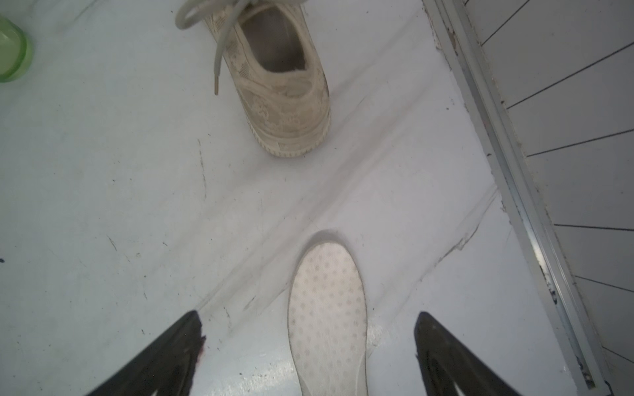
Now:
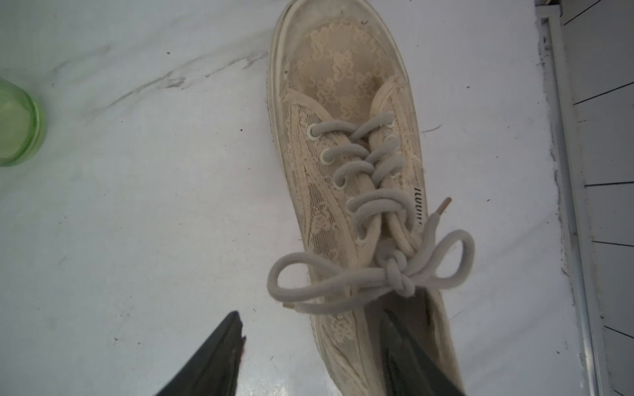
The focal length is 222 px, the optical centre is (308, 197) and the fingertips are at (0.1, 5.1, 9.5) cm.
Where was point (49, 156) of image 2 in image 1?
[38, 68]
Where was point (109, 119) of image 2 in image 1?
[76, 30]
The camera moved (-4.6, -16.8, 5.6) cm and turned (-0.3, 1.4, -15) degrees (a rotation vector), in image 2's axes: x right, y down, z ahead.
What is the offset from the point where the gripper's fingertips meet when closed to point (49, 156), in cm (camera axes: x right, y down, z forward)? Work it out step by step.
Same point in image 1: (38, 68)
Lens distortion: small
Without the rotation = (38, 68) rotated by (0.3, -1.4, 15) degrees = (68, -6)
Disparity in y = -6 - 156 = -162 px
Pixels from centre = -6 - 197 = -203 px
Depth = (focal length · move down - pixels from centre · move ahead) / disparity = (222 · (-16.8) - (-203) · 5.6) / (-162) = (-3729.6 - (-1136.8)) / (-162) = -2592.8 / (-162) = 16.0 cm
Right of the camera ≈ -18.7 cm
Down from the camera ≈ -2.8 cm
Offset = (right, down, depth) - fingertips = (-18.7, -2.8, 16.0) - (0.1, 5.1, 9.5) = (-18.8, -7.9, 6.5) cm
Between the fingers? no
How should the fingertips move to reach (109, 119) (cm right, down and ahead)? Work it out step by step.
Same point in image 1: (76, 30)
Lens distortion: small
Without the rotation = (76, 30) rotated by (0.3, -1.4, 15) degrees = (117, -33)
Disparity in y = -33 - 119 = -152 px
Pixels from centre = -33 - 197 = -230 px
Depth = (focal length · move down - pixels from centre · move ahead) / disparity = (222 · (-16.8) - (-230) · 5.6) / (-152) = (-3729.6 - (-1288)) / (-152) = -2441.6 / (-152) = 16.1 cm
Right of the camera ≈ -14.5 cm
Down from the camera ≈ -5.3 cm
Offset = (right, down, depth) - fingertips = (-14.5, -5.3, 16.1) - (0.1, 5.1, 9.5) = (-14.6, -10.4, 6.6) cm
Between the fingers? no
